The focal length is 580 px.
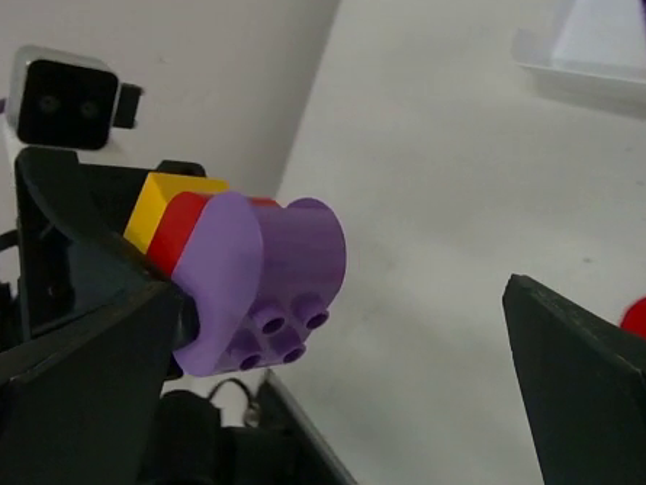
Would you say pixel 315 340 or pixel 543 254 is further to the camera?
pixel 315 340

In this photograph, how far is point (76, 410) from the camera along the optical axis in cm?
10.2

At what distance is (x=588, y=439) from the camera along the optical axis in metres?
0.095

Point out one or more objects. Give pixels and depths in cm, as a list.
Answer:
- rounded purple brick [263, 278]: 15.8 cm

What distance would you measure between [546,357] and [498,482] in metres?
0.240

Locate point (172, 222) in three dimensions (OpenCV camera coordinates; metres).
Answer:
(-0.049, -0.007, 0.192)

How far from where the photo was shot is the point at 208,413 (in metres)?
0.476

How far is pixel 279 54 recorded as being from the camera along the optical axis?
0.738 meters

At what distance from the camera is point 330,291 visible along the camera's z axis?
0.174 metres

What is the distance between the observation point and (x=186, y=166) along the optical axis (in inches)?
11.02

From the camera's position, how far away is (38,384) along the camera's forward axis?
9.0 centimetres

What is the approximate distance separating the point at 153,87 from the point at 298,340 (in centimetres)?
58.6

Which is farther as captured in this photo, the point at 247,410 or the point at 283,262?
the point at 247,410

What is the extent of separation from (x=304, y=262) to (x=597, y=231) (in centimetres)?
20.4

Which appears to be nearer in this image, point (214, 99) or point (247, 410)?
point (247, 410)

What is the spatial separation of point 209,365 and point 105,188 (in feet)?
0.422

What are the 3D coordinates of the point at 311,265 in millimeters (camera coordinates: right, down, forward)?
(-3, 6, 166)

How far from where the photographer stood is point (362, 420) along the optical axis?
45.0 centimetres
